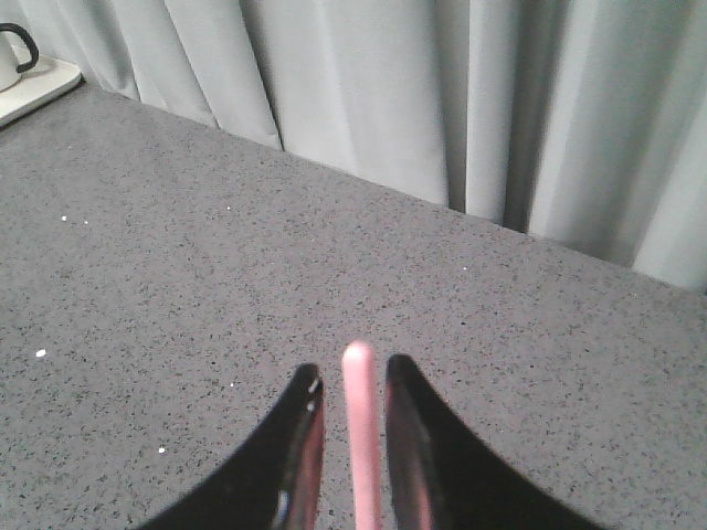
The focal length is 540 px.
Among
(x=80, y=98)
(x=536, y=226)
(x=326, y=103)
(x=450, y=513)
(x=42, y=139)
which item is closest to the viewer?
(x=450, y=513)

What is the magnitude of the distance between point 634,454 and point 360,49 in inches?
13.31

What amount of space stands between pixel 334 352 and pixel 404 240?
12.7 centimetres

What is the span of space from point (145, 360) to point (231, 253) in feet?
0.389

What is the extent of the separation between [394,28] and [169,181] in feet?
0.938

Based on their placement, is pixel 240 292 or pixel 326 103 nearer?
pixel 240 292

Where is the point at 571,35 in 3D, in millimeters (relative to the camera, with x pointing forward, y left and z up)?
(360, -145, 142)

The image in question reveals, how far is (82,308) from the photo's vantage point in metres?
0.447

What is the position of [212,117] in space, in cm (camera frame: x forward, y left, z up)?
(62.0, 15.6, 15.3)

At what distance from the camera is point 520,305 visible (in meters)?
0.412

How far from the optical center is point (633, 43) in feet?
1.136

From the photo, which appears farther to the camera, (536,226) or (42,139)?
(42,139)

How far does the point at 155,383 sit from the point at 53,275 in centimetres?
16.6

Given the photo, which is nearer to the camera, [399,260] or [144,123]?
[399,260]

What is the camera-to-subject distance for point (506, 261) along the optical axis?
444 mm

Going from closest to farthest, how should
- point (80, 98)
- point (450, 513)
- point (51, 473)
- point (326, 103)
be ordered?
point (450, 513), point (51, 473), point (326, 103), point (80, 98)

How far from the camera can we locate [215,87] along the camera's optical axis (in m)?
0.565

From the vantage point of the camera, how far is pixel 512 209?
0.488 m

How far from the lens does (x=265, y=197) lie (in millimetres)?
530

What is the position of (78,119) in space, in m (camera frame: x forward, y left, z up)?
(0.669, 0.331, 0.162)

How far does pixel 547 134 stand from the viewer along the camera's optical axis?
1.377ft

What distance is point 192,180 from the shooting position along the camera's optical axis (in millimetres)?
560

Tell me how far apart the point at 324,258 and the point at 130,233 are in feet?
0.621
